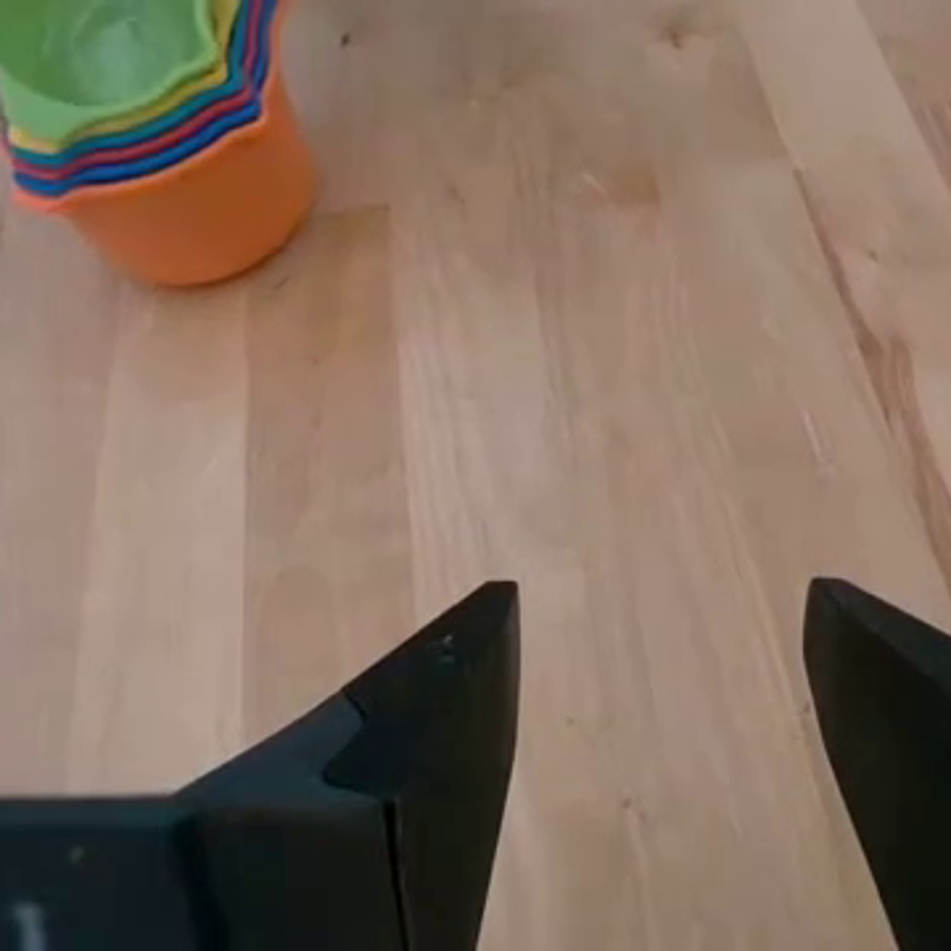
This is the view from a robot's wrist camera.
Q: With depth held fixed, what translation aligns the gripper with the green cup at (85, 56)? Give it in cm. Round it.
A: 16 cm to the left, 9 cm up
Q: How far is the green cup at (85, 56) beyond where the jaws currently end, along the gripper axis? Give it in cm. Round it.
A: 18 cm
